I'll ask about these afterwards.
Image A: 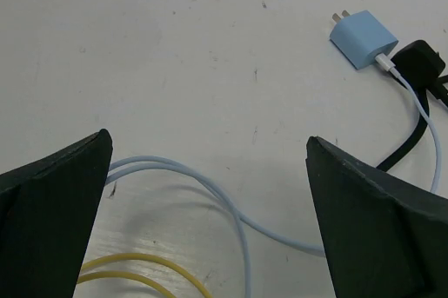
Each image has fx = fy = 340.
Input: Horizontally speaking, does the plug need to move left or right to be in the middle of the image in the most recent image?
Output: left
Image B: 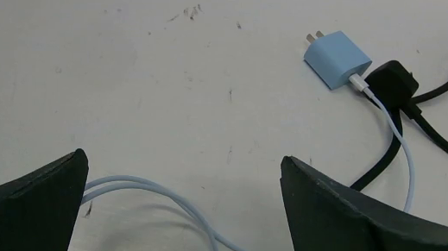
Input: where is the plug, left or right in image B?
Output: right
